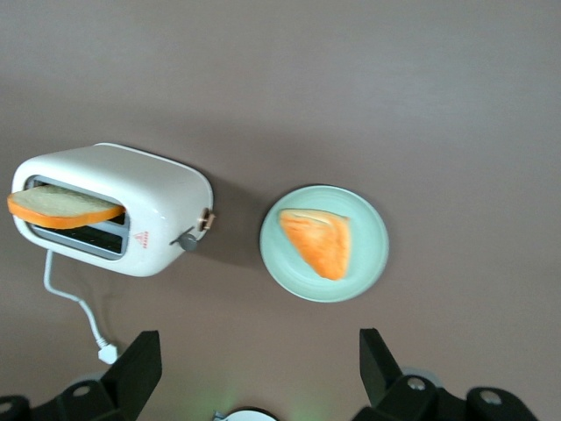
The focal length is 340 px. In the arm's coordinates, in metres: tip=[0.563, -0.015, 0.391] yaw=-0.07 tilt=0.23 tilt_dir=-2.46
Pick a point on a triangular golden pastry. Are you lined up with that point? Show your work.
Triangular golden pastry: pixel (318, 232)
Where the gripper would land: (321, 174)
Error right in the picture ~ 0.000 m
Error up in the picture ~ -0.080 m
Picture right, in the arm's axes = (cos(yaw), sin(yaw)) = (cos(-0.07), sin(-0.07)) = (0.998, -0.070)
Picture up, in the arm's axes = (-sin(yaw), cos(yaw)) = (0.070, 0.998)
Move = error right * picture right + error up * picture up = 0.000 * (0.998, -0.070) + (-0.080) * (0.070, 0.998) = (-0.006, -0.080) m
New position = tip + move = (0.563, -0.015) + (-0.006, -0.080) = (0.557, -0.095) m
Distance to move = sqrt((-0.006)**2 + (-0.080)**2) = 0.080 m
Lined up (within 0.02 m)? 0.080 >= 0.02, so no
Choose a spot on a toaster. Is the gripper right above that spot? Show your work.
Toaster: pixel (164, 196)
Where the gripper would land: (321, 174)
Error right in the picture ~ -0.190 m
Error up in the picture ~ -0.005 m
Picture right, in the arm's axes = (cos(yaw), sin(yaw)) = (cos(-0.07), sin(-0.07)) = (0.998, -0.070)
Picture up, in the arm's axes = (-sin(yaw), cos(yaw)) = (0.070, 0.998)
Move = error right * picture right + error up * picture up = -0.190 * (0.998, -0.070) + (-0.005) * (0.070, 0.998) = (-0.190, 0.008) m
New position = tip + move = (0.563, -0.015) + (-0.190, 0.008) = (0.373, -0.007) m
Distance to move = sqrt((-0.190)**2 + 0.008**2) = 0.190 m
Lined up (within 0.02 m)? 0.190 >= 0.02, so no
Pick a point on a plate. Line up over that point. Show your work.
Plate: pixel (294, 275)
Where the gripper would land: (321, 174)
Error right in the picture ~ -0.042 m
Error up in the picture ~ -0.172 m
Picture right, in the arm's axes = (cos(yaw), sin(yaw)) = (cos(-0.07), sin(-0.07)) = (0.998, -0.070)
Picture up, in the arm's axes = (-sin(yaw), cos(yaw)) = (0.070, 0.998)
Move = error right * picture right + error up * picture up = -0.042 * (0.998, -0.070) + (-0.172) * (0.070, 0.998) = (-0.054, -0.169) m
New position = tip + move = (0.563, -0.015) + (-0.054, -0.169) = (0.509, -0.184) m
Distance to move = sqrt((-0.054)**2 + (-0.169)**2) = 0.177 m
Already lined up (within 0.02 m)? 0.177 >= 0.02, so no
